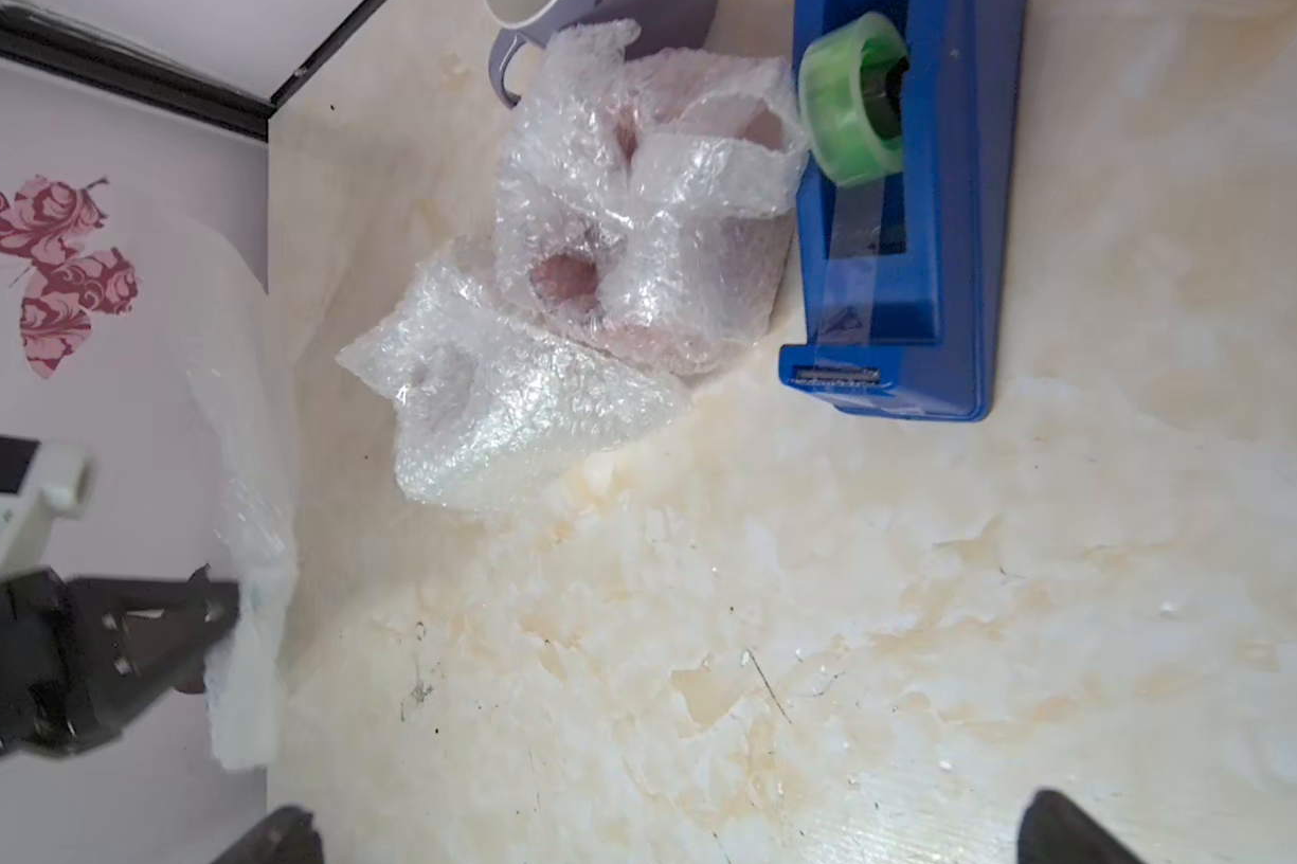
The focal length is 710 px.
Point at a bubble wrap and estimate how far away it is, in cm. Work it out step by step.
Pixel: (507, 397)
Endpoints: (443, 249), (560, 472)
Span in the image = sqrt((560 - 443)^2 + (472 - 249)^2) = 252 px
Actual span ≈ 11.9 cm
Distance = focal length * actual span / span in the image = 710 * 11.9 / 252 = 33.5 cm
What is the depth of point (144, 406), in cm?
69.6
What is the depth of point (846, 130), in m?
0.226
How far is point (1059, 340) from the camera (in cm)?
25.3
